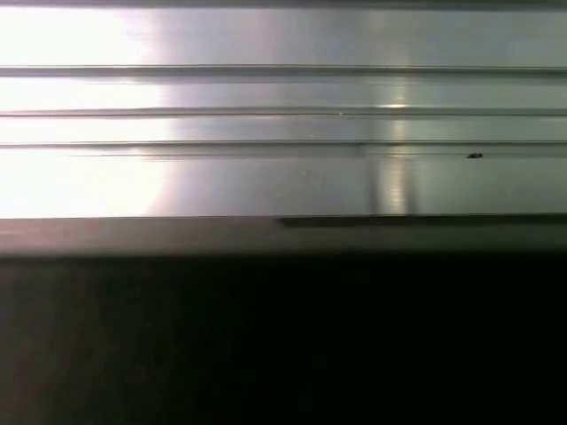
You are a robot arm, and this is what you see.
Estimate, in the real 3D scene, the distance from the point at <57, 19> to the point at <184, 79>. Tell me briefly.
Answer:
Best guess: 0.071 m.
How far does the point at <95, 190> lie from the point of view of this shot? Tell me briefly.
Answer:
Depth: 0.192 m.
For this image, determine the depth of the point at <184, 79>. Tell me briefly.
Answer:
It's about 0.188 m away.
